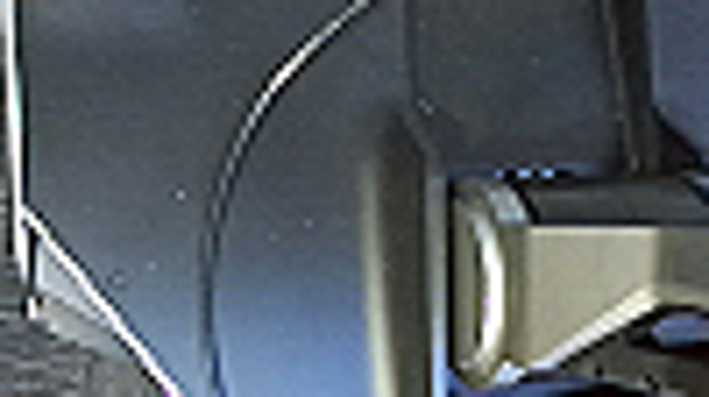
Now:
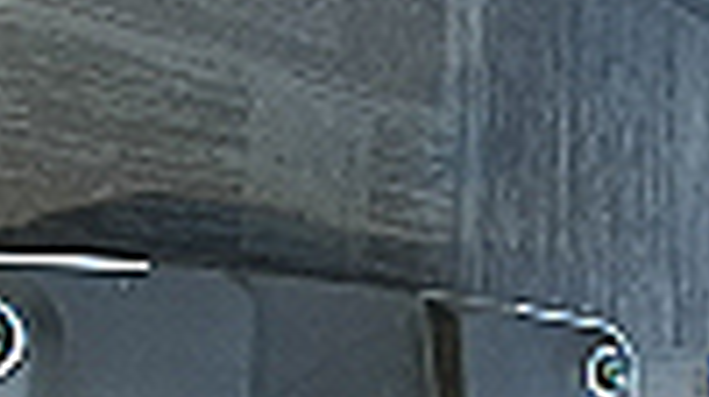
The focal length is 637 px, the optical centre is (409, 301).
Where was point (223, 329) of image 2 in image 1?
out of view
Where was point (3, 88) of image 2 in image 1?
out of view
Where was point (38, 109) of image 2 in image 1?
out of view
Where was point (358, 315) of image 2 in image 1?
out of view
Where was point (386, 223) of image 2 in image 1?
out of view
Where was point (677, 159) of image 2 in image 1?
out of view
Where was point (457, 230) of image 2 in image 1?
out of view
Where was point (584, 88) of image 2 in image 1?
out of view
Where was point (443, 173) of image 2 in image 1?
out of view
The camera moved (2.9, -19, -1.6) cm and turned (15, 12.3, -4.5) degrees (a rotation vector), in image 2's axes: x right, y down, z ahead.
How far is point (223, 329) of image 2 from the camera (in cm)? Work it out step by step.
Same point in image 1: out of view, so can't triangulate
Estimated depth ≈ 46.5 cm
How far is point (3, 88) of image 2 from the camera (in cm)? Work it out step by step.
Same point in image 1: out of view, so can't triangulate
Estimated depth ≈ 63.3 cm
